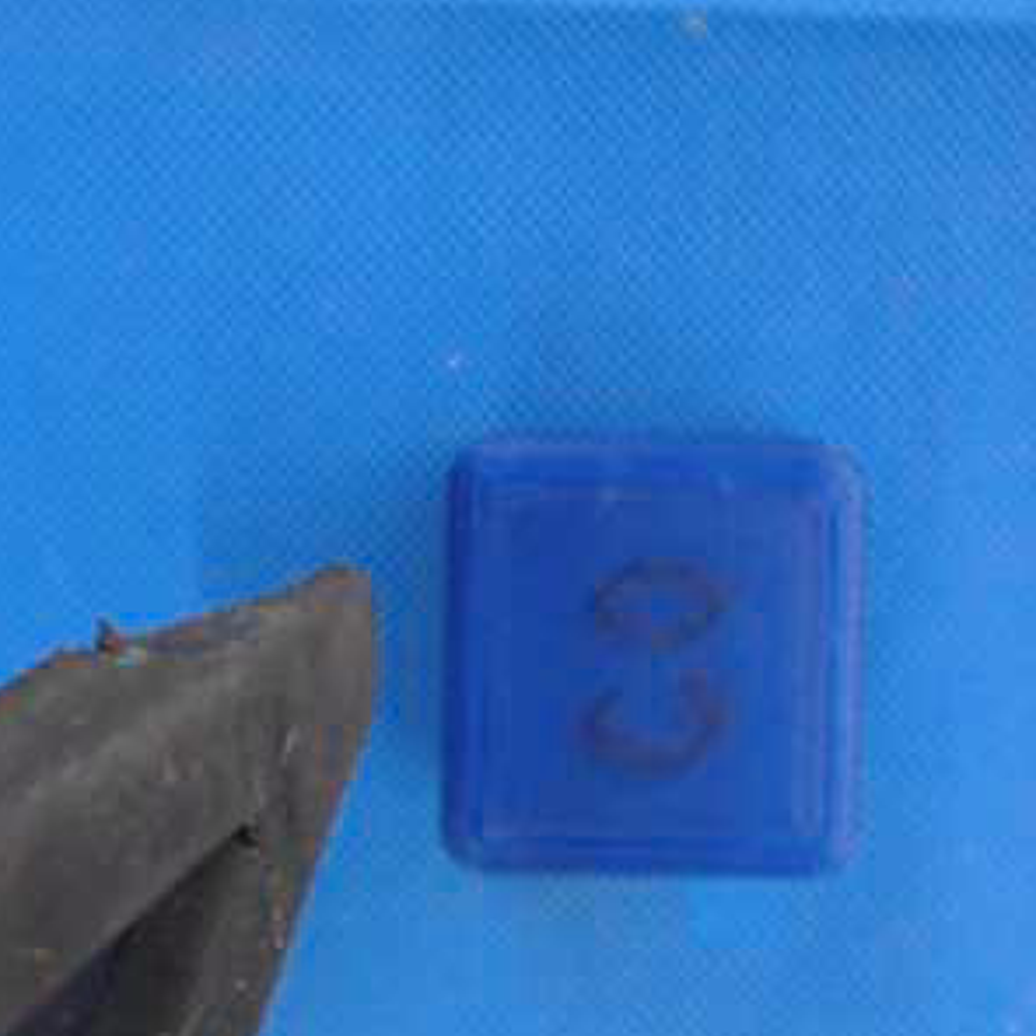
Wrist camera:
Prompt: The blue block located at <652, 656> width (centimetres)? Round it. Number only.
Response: 4

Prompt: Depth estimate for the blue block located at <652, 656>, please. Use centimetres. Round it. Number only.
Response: 20

